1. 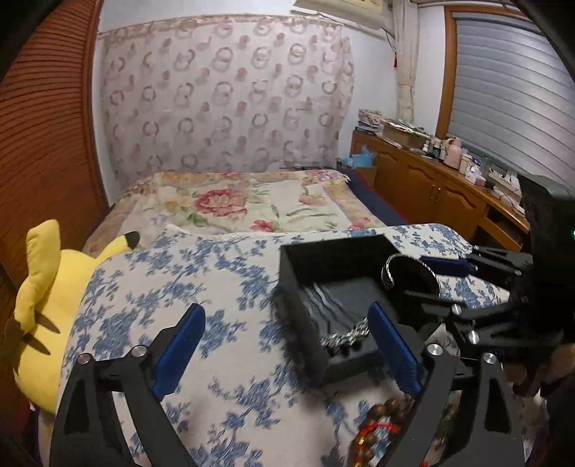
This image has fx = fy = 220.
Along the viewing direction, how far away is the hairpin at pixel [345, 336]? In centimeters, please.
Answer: 18.8
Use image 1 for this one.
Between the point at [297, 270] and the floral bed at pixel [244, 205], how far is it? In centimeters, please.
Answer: 81.2
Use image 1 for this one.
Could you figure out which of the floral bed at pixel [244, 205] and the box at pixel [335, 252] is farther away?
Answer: floral bed
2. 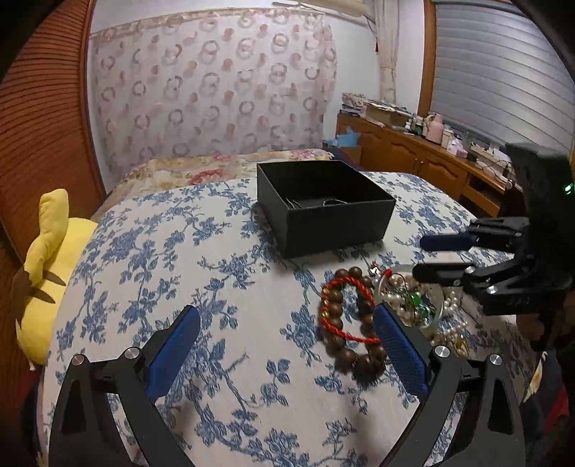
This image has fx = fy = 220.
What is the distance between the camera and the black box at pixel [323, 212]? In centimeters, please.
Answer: 19.8
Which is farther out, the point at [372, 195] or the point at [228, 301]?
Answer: point at [372, 195]
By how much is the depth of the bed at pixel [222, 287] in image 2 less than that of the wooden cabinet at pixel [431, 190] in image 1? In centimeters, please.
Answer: 108.4
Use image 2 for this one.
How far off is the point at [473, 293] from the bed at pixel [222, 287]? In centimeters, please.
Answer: 20.2
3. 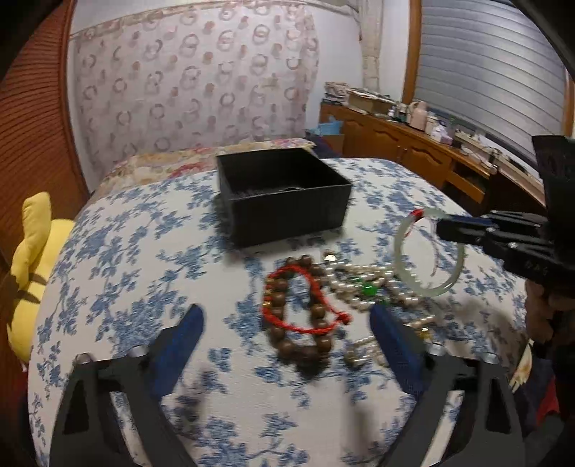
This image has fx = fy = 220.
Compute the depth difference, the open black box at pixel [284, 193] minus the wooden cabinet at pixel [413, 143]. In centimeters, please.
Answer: -101.7
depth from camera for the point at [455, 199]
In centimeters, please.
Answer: 110.8
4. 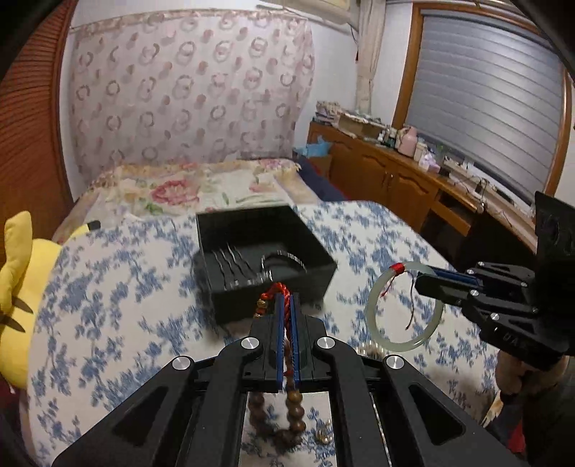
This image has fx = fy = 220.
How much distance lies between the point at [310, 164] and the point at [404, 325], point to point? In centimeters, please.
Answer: 138.6
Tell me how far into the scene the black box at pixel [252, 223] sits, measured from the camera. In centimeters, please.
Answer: 29.9
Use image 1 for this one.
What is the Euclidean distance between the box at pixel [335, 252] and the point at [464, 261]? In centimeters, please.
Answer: 14.0
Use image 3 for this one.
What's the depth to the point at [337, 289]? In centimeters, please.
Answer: 18.3
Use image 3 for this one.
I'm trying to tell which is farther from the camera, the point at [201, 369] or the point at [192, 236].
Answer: point at [192, 236]
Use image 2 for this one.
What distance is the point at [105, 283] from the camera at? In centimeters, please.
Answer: 17.6
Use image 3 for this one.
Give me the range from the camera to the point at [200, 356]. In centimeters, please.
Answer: 13.4
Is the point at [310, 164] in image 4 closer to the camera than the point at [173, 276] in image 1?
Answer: No
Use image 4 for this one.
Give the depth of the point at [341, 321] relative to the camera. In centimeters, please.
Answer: 23.5
